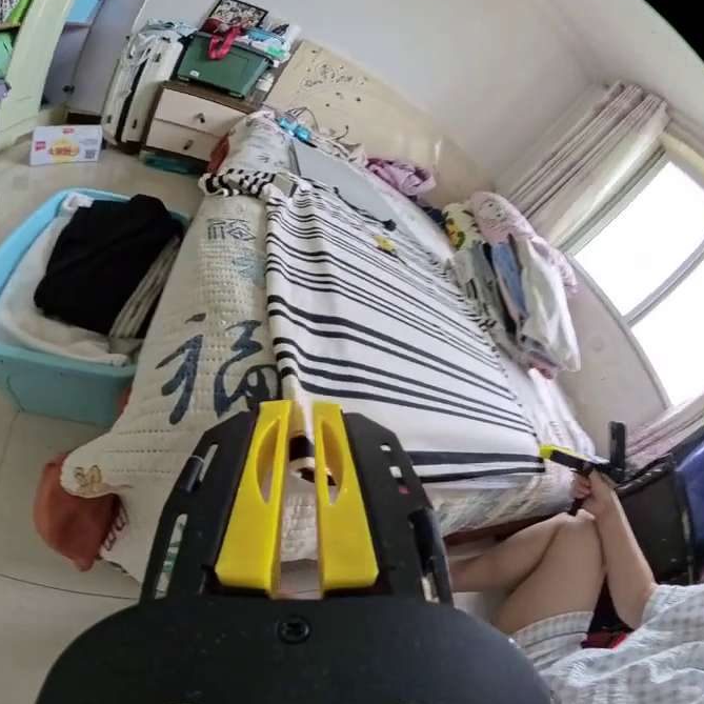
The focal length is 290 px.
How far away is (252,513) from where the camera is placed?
67 mm

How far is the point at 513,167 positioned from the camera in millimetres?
2408

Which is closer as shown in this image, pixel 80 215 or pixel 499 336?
pixel 80 215

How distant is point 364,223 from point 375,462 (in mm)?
761

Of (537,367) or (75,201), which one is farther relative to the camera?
(537,367)

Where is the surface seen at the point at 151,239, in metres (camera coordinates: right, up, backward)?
(-0.452, 0.283, -0.565)

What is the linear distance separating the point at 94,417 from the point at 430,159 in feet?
9.44

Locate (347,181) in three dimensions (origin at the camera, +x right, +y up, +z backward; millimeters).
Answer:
(5, 732, -1175)

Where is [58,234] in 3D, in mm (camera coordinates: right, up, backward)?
(-667, 320, -446)

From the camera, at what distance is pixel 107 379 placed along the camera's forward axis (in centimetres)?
35.2

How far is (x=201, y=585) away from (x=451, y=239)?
7.303ft

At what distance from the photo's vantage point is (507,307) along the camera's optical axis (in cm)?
95.3

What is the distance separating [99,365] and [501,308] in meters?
1.10

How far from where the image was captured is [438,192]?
8.092ft

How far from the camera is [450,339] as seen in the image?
569mm

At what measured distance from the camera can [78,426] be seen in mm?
454

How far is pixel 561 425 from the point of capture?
1000mm

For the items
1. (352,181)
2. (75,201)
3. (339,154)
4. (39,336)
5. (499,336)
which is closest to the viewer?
(39,336)

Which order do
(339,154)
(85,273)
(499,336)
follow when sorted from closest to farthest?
1. (85,273)
2. (499,336)
3. (339,154)

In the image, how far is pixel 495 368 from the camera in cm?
67.2

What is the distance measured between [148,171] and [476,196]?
2183 millimetres

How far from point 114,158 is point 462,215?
7.703ft

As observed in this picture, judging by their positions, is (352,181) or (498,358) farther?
(352,181)
